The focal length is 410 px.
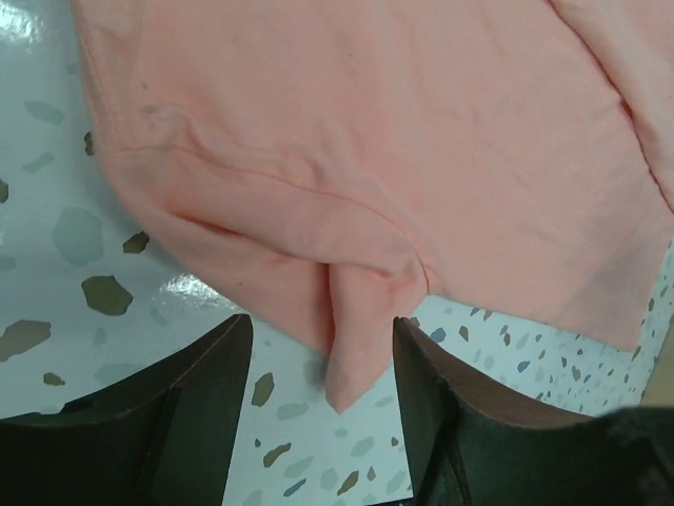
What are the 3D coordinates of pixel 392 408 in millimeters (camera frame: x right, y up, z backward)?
(35, -109, -294)

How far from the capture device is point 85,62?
0.150m

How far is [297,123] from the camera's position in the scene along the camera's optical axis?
0.656 feet

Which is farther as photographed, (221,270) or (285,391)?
(285,391)

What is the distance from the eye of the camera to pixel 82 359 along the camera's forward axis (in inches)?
6.89

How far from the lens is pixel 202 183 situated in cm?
18.2

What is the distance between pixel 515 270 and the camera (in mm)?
333

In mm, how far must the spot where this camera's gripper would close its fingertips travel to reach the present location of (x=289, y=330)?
81

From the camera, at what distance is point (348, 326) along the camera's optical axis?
0.223 meters

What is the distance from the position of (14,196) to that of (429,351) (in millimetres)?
157

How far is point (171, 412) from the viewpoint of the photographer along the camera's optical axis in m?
0.076

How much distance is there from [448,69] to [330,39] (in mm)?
84

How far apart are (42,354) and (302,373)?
128mm

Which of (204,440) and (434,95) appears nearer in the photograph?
(204,440)

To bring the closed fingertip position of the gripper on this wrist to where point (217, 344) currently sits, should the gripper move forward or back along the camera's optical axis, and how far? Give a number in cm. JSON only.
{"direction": "back", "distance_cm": 3.9}

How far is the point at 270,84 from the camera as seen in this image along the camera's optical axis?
0.188 metres

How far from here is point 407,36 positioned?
22.2 cm

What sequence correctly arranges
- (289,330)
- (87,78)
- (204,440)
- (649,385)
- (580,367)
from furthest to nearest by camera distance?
(649,385), (580,367), (289,330), (87,78), (204,440)

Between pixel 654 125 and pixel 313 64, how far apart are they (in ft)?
1.255

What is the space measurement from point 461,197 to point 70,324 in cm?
23.2

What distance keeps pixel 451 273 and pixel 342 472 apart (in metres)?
0.157

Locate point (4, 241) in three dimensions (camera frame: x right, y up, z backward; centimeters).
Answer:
(-12.6, 0.5, -15.1)

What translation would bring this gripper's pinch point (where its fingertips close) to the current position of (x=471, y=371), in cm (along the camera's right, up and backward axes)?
(3.8, -0.2, 5.4)

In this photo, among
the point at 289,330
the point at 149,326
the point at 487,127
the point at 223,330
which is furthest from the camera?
the point at 487,127

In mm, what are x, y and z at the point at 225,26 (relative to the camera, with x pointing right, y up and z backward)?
(-50, 97, -172)

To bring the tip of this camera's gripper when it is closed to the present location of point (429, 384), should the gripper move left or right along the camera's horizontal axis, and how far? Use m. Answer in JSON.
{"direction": "right", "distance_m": 0.027}
